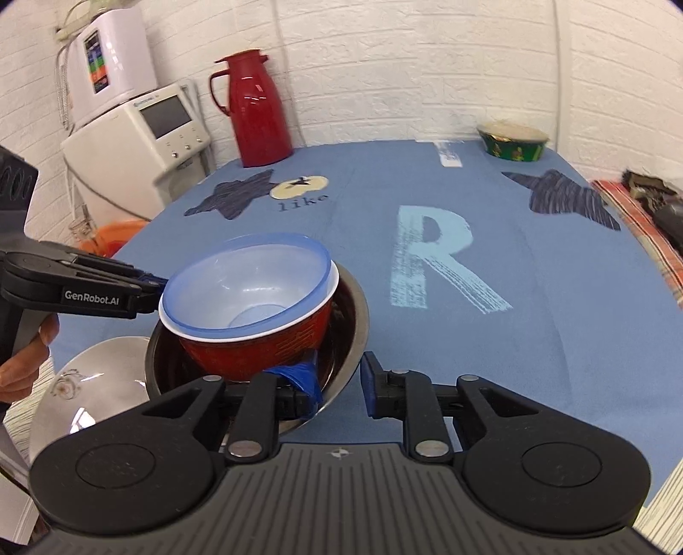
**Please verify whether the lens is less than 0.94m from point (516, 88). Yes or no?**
Yes

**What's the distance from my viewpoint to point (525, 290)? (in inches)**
I'd estimate 10.9in.

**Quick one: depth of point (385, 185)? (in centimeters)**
Point (385, 185) sits about 50.6cm away.

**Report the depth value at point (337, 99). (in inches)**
Somewhere near 27.5in.

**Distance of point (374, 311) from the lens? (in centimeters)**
29.1cm from the camera.

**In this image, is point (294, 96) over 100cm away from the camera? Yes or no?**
No

